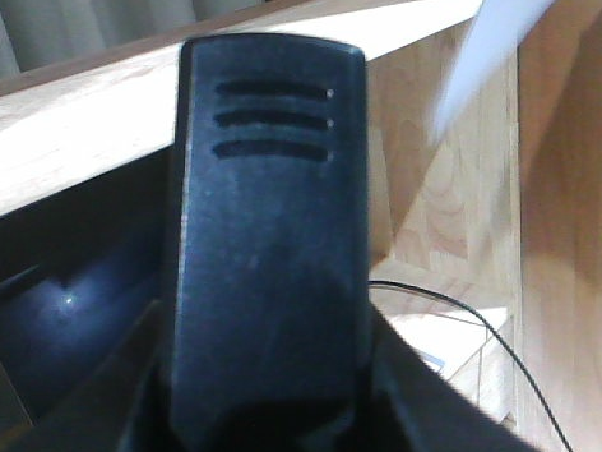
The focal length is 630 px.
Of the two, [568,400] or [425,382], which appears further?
[568,400]

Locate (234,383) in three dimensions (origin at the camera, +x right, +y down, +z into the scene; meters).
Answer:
(-0.010, 0.023, 0.094)

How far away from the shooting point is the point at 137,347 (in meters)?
0.10

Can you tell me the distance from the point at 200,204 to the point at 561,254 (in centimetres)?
73.7

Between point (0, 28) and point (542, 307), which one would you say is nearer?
point (0, 28)

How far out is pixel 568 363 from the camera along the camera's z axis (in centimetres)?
82.1

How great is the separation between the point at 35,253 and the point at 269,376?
1.709 ft

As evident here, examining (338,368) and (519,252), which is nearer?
(338,368)

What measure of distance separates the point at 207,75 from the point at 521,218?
0.67m

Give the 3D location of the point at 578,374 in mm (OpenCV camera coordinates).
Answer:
(341, 182, 817)

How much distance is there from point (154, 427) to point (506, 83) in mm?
598

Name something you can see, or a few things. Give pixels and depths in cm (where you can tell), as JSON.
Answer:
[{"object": "paper", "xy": [513, 13]}, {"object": "black stapler", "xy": [269, 198], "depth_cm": 9.6}]

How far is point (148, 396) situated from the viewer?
0.302 ft

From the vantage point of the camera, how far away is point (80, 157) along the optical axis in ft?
0.94

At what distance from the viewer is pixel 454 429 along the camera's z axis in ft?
0.27

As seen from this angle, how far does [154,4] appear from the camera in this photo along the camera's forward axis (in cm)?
74.5

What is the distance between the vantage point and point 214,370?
3.69 inches

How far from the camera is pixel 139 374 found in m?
0.09
